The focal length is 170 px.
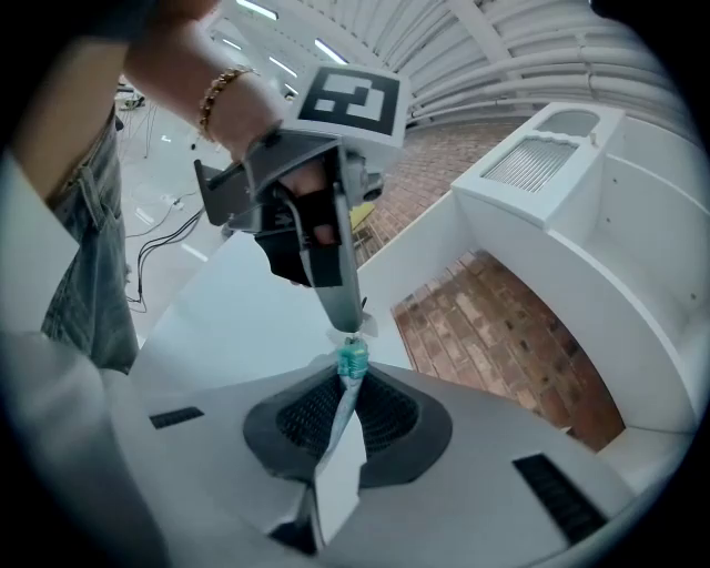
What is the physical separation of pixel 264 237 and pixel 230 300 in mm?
216

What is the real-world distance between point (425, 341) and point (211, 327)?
0.622 meters

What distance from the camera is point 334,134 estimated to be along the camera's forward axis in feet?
0.276

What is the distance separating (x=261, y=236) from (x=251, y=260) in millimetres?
291

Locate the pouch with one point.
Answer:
(352, 358)

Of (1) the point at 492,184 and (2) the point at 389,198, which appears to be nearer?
(1) the point at 492,184

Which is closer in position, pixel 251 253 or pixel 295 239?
pixel 295 239

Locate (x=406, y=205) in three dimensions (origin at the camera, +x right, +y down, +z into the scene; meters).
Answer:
(0.383, -0.546, 1.144)

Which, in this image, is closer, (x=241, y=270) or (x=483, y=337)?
(x=241, y=270)

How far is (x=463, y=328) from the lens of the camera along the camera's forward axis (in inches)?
19.28

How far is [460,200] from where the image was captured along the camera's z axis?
0.412 metres

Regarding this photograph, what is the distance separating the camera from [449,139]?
120.4cm

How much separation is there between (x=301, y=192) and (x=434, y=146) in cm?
197.5

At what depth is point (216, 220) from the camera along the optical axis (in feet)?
0.382

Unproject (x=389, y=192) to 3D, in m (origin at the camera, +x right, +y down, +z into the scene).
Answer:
(0.338, -0.836, 1.474)

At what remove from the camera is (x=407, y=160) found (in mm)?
1614

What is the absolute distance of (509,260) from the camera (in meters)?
0.371

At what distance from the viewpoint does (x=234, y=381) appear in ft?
0.652
